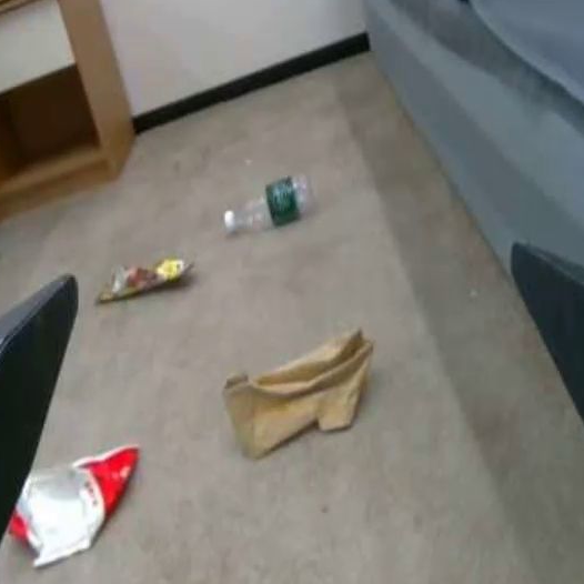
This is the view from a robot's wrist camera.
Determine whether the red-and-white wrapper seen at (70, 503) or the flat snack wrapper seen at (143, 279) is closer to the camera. red-and-white wrapper
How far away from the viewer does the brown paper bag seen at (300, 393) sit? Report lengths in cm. 66.2
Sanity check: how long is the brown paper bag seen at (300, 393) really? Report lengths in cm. 17.3
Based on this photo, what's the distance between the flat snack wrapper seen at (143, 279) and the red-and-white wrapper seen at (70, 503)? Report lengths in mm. 435
